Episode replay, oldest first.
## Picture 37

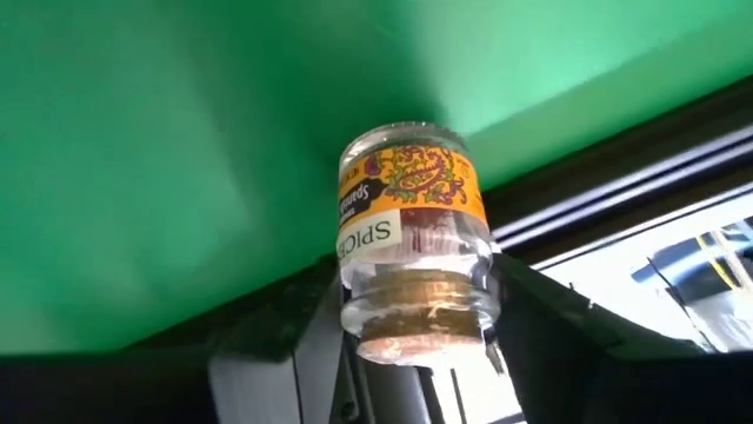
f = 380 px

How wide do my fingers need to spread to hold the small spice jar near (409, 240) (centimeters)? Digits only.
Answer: 4.0
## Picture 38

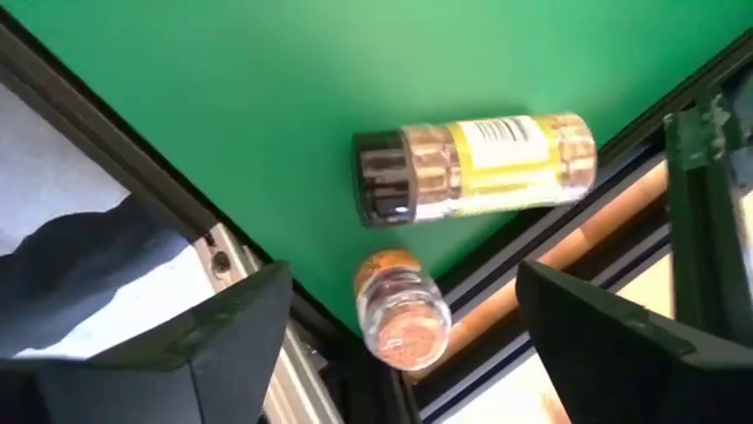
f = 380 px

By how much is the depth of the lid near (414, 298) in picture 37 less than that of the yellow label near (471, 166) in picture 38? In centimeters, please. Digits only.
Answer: 9.0
